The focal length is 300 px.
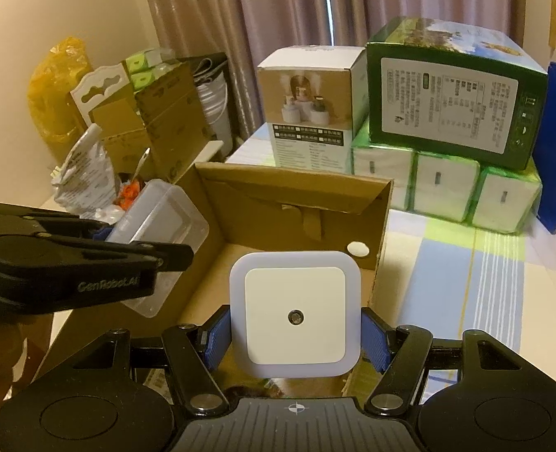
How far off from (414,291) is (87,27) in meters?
1.83

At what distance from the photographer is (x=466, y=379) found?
57 mm

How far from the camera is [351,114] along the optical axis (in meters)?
0.38

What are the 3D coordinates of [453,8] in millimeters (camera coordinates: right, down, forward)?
(676, -882, 850)

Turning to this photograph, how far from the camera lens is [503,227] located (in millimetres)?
331

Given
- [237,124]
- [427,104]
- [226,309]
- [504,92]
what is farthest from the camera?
[237,124]

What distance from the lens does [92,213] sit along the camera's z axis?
93.4 cm

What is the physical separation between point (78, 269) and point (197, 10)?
5.666 feet

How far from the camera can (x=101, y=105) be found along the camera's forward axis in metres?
1.00

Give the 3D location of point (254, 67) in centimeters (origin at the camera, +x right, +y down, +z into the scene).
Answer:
(-12.9, -80.2, 141.9)

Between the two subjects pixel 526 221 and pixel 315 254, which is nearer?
pixel 315 254

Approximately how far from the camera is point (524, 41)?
72.9 cm

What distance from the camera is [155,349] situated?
0.279 ft

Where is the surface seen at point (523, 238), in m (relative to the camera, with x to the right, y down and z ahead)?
(0.334, 0.014, 0.325)

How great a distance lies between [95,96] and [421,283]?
139.8 cm

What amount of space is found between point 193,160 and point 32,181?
2.865 ft

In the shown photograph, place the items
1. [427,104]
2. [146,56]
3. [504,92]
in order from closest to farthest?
[504,92] < [427,104] < [146,56]

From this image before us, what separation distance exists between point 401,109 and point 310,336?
286 mm

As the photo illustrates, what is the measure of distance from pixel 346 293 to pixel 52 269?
120 millimetres

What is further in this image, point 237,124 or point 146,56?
point 237,124

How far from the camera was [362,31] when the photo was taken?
109.4 centimetres

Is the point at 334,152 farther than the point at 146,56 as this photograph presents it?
No

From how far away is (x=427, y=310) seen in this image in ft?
0.97
